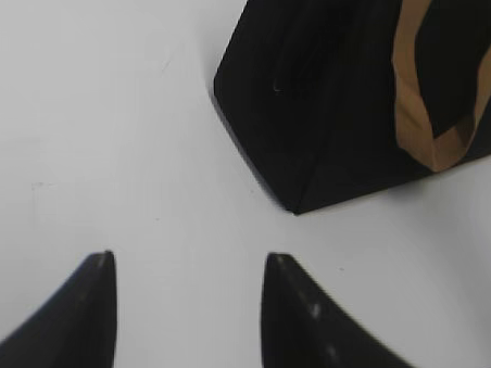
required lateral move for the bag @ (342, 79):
Right
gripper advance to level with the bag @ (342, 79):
240 millimetres
